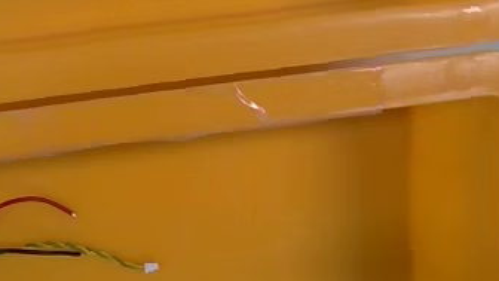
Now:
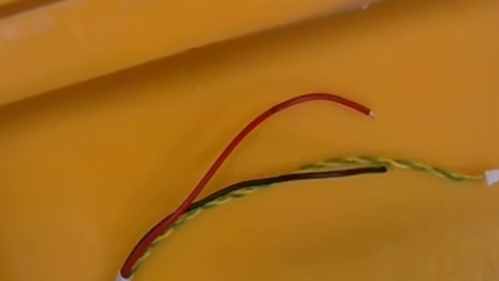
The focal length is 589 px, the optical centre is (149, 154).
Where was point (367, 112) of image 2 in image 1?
[71, 213]
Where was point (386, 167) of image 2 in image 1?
[81, 252]
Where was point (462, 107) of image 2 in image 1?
[134, 219]
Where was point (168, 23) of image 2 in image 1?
out of view
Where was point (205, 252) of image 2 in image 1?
out of view
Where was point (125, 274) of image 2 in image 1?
out of view
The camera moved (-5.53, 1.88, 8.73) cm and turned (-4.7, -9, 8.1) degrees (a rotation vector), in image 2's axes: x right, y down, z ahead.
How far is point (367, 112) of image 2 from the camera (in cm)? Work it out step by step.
In image 1: (71, 213)
Lens distortion: small
With the camera's turn undone = (71, 213) rotated by (4.7, 9, -8.1) degrees = (169, 168)
Disparity in x = 169 - 367 = -198 px
Pixels from centre = 169 - 149 = 20 px
Depth = (focal length * move right - pixels from centre * move ahead) / disparity = (589 * (-5.53) - 20 * 8.73) / (-198) = (-3257.17 - 174.6) / (-198) = -3431.77 / (-198) = 17.3 cm
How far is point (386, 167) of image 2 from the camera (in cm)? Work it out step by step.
In image 1: (81, 252)
Lens distortion: small
With the camera's turn undone = (81, 252) rotated by (4.7, 9, -8.1) degrees = (185, 205)
Disparity in x = 185 - 386 = -201 px
Pixels from centre = 185 - 149 = 36 px
Depth = (focal length * move right - pixels from centre * move ahead) / disparity = (589 * (-5.53) - 36 * 8.73) / (-201) = (-3257.17 - 314.28) / (-201) = -3571.45 / (-201) = 17.8 cm
